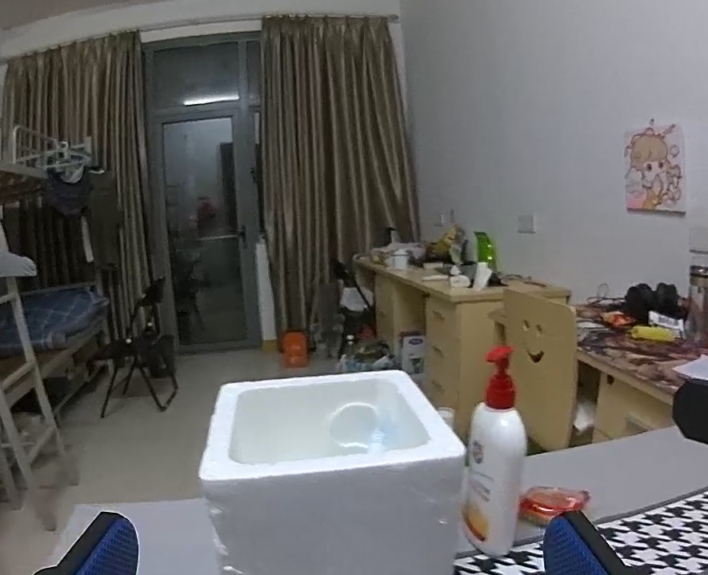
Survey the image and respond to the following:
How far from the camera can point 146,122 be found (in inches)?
140.01

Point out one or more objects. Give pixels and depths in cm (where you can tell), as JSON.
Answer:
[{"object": "white foam box", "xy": [336, 495], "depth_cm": 28.8}, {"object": "small red-orange packet", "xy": [556, 505]}]

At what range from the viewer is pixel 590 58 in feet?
5.62

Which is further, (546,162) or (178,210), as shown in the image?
(178,210)

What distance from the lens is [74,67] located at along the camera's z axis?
3270 millimetres

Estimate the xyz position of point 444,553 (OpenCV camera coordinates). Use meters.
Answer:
(0.066, 0.186, 0.309)

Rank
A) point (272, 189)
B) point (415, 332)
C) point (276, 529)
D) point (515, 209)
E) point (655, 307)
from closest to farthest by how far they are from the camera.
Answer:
point (276, 529) → point (655, 307) → point (515, 209) → point (415, 332) → point (272, 189)

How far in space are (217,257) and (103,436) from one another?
1892 millimetres

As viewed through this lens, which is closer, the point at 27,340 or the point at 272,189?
the point at 27,340

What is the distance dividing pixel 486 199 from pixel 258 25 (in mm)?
2421

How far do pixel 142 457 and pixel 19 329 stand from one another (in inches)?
34.18

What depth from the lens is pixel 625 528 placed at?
0.42m

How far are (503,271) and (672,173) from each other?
1.32 meters

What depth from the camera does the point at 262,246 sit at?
3.92m

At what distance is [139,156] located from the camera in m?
3.50

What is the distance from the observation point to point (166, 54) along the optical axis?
3598mm

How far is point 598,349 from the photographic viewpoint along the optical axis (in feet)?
3.59

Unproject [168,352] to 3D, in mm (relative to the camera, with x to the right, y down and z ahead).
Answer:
(-1314, 431, 3297)
